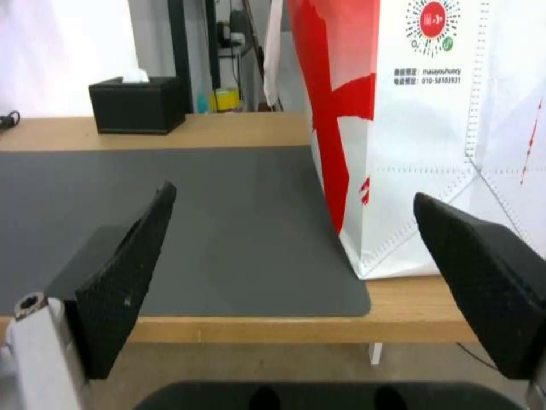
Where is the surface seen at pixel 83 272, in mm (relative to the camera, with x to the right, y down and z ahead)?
(-53, 14, 75)

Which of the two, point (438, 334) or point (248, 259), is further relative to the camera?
point (248, 259)

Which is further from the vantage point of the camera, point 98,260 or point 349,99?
point 349,99

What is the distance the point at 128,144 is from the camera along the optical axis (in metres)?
0.645

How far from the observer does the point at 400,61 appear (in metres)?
0.230

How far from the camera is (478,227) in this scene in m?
0.088

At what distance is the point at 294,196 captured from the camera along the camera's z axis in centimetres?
44.5

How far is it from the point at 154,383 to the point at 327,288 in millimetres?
1049

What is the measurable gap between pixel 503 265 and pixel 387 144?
0.608 ft

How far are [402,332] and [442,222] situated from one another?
193mm

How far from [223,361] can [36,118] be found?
92.7 cm

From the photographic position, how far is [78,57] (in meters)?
0.801

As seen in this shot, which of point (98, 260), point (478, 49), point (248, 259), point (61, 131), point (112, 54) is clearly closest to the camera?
point (98, 260)

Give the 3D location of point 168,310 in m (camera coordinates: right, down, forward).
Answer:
(-0.107, 0.079, 0.276)

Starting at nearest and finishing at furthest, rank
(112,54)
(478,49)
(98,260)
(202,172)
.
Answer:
(98,260) → (478,49) → (202,172) → (112,54)

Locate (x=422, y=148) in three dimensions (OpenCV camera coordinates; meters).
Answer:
(0.131, -0.038, 0.246)

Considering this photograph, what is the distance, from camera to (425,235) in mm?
111

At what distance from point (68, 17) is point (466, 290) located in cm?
102.1

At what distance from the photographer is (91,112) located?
858mm

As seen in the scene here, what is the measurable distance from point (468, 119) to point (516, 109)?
3.8cm

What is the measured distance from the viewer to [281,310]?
0.271 metres

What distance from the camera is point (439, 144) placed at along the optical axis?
24.3 cm
